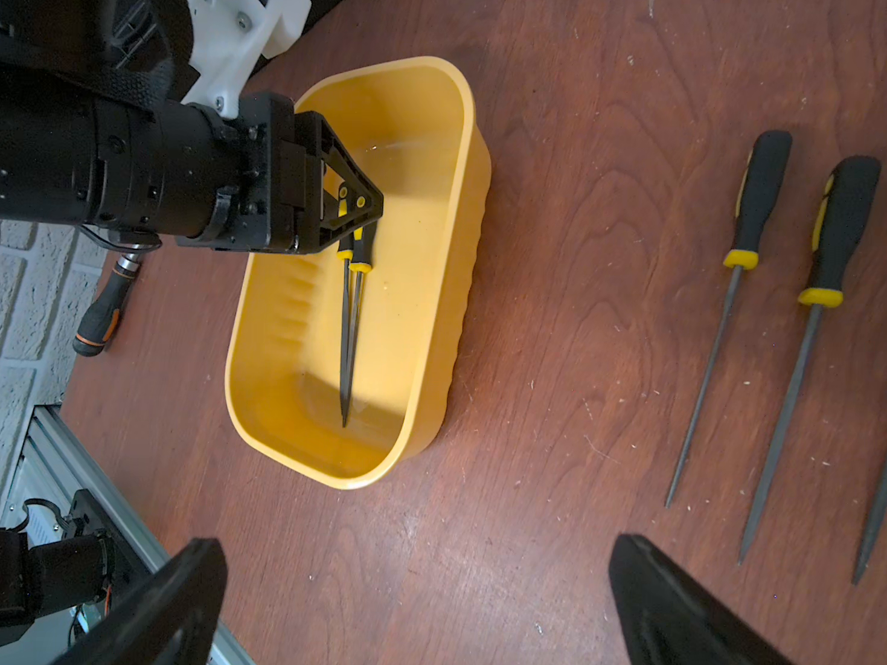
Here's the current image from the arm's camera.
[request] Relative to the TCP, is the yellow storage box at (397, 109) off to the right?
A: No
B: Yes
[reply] A
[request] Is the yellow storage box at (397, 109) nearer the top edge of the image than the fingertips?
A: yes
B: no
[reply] A
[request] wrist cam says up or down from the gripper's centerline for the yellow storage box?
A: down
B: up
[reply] B
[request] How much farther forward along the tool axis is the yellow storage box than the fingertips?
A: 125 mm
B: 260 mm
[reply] B
